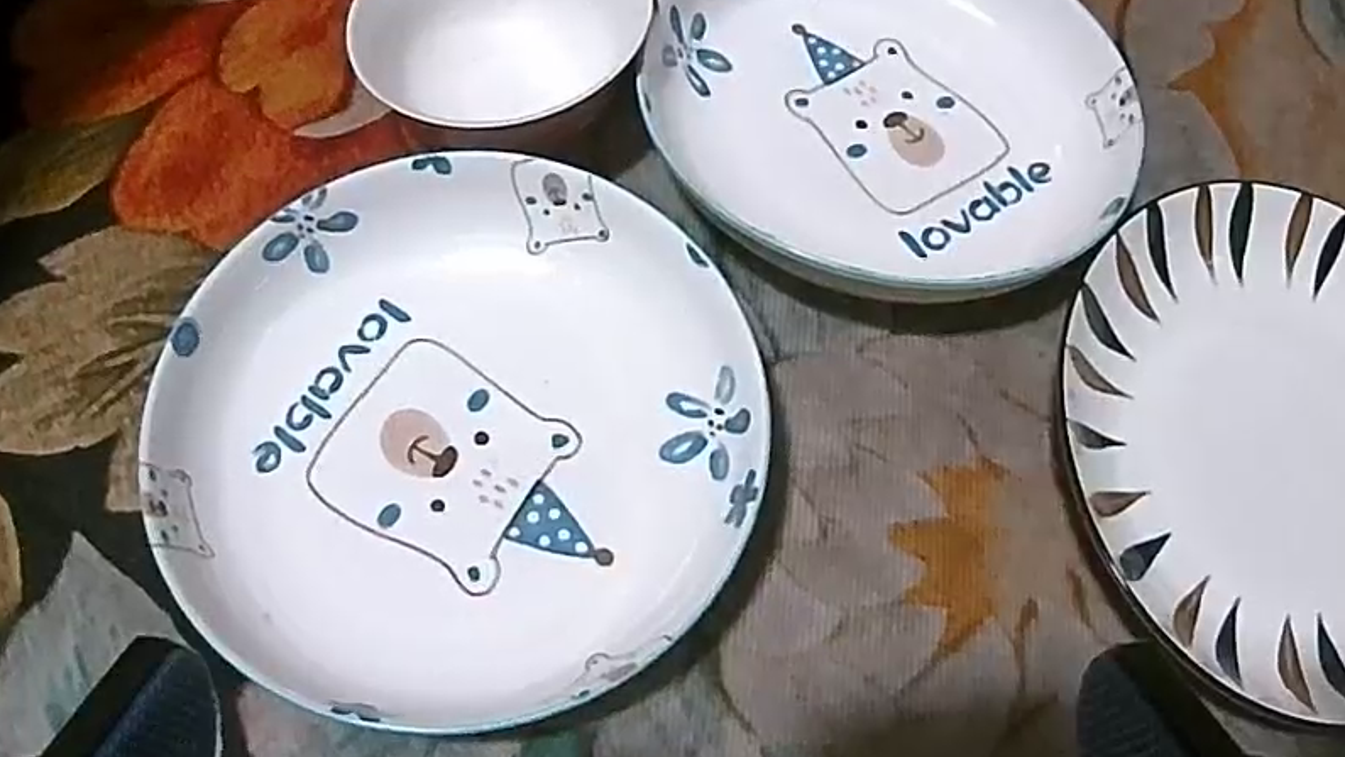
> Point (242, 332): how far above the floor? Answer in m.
0.019 m.
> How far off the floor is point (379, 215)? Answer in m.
0.023 m.
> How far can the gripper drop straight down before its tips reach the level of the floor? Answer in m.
0.166 m.
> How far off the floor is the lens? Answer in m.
0.298 m.
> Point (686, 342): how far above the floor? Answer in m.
0.018 m.
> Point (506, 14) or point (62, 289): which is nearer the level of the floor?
Point (62, 289).
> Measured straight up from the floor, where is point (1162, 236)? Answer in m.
0.020 m.
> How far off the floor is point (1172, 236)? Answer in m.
0.019 m.
